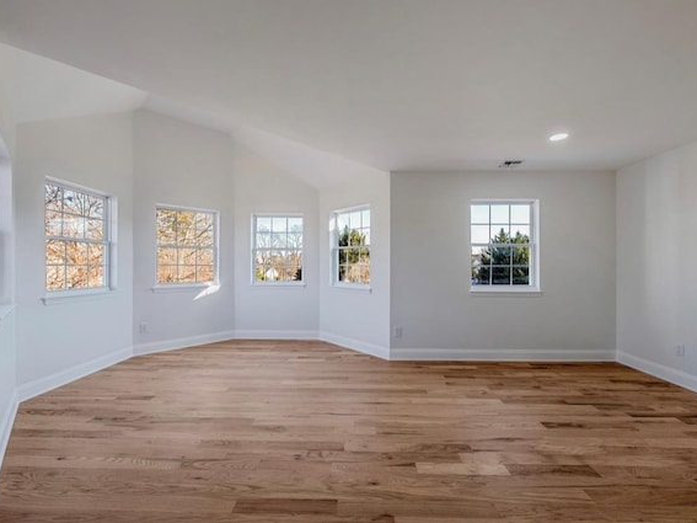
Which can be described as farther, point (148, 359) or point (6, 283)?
point (148, 359)

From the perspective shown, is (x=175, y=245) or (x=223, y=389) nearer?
(x=223, y=389)

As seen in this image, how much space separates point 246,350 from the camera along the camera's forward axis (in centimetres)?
520

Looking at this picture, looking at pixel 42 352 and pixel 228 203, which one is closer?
pixel 42 352

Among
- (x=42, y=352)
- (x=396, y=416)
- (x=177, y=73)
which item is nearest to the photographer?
(x=177, y=73)

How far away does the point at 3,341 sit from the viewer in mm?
2766

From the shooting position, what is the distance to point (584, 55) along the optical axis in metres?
2.11

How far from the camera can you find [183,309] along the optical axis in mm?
5398

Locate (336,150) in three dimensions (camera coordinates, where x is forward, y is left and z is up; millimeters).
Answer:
(4047, 130, 1170)

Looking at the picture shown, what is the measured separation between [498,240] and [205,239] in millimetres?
4136

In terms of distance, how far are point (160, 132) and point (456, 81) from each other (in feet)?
13.9

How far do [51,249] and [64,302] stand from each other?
0.56m

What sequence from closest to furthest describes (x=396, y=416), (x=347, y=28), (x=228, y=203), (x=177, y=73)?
(x=347, y=28), (x=177, y=73), (x=396, y=416), (x=228, y=203)

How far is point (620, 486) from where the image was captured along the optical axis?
210cm

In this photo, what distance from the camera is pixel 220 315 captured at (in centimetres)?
581

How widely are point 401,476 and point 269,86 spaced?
101 inches

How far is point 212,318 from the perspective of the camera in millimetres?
5710

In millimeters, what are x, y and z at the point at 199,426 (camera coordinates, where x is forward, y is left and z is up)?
(2832, 1100, -1218)

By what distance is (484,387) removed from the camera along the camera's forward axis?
12.2ft

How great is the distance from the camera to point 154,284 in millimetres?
5114

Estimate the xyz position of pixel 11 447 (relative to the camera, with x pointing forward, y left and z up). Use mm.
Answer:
(2504, 2200, -1212)

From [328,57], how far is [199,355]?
4069 mm

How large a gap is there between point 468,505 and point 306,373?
2458 mm
